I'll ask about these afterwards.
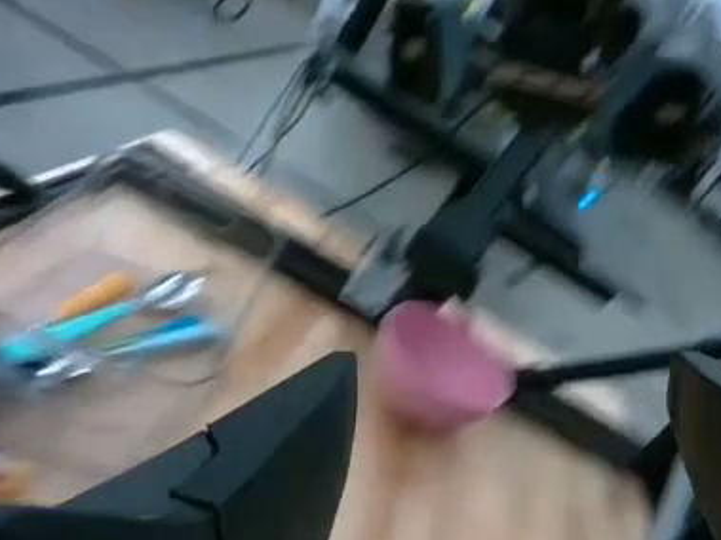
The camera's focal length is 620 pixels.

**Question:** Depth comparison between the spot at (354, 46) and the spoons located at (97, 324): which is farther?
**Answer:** the spot at (354, 46)

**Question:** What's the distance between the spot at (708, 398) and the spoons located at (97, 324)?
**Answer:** 20.9 inches

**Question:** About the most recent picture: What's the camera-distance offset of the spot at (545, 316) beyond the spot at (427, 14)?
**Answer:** 102.6 inches

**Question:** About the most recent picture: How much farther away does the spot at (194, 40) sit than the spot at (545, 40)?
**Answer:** 138.8 inches

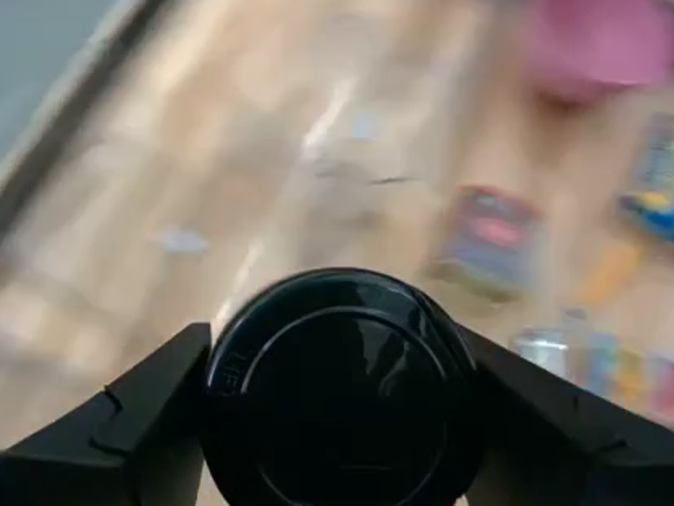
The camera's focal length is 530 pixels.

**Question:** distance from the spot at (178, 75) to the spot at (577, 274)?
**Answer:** 16.4 inches

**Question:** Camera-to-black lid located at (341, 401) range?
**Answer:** 3.1 inches

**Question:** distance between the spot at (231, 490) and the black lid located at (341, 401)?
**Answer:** 0.8 inches

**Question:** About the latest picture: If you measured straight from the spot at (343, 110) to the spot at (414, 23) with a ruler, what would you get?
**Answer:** 5.7 inches

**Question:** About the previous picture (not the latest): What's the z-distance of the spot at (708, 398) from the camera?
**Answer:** 3.3 inches

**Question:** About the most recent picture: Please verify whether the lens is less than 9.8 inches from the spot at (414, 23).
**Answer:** no

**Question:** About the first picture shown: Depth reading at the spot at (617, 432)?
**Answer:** 30.4 inches

